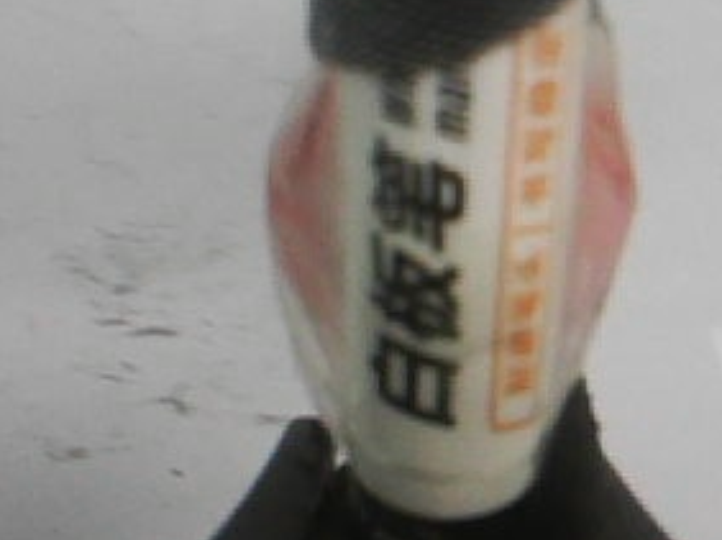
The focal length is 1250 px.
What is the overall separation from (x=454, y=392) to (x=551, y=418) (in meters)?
0.012

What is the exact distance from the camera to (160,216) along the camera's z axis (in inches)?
8.86

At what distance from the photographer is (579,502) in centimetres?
10.2

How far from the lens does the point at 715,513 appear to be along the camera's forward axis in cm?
26.9

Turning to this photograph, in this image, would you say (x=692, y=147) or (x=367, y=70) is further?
(x=692, y=147)

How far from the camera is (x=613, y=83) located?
8.34 inches

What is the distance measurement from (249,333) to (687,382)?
0.088m

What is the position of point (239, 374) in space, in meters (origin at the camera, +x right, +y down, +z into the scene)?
(-0.023, 0.020, 0.244)

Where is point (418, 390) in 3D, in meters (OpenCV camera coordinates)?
(0.004, 0.009, 0.093)

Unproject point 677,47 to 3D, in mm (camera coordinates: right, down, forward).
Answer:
(54, -38, 211)

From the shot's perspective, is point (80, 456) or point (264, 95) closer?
point (264, 95)

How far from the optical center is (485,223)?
0.279 ft

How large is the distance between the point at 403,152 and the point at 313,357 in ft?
0.079

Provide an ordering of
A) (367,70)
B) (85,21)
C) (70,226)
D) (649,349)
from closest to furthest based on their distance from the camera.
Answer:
(367,70) < (85,21) < (70,226) < (649,349)

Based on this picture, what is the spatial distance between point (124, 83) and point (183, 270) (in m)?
0.038

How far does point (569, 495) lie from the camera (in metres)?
0.104

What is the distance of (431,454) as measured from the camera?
97mm

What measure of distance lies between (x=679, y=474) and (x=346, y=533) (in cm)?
17.2

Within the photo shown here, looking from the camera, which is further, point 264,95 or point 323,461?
point 264,95

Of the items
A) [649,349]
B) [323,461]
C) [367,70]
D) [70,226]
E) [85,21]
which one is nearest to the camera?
[367,70]

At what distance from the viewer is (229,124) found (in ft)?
0.706

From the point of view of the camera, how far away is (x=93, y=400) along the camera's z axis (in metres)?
0.246
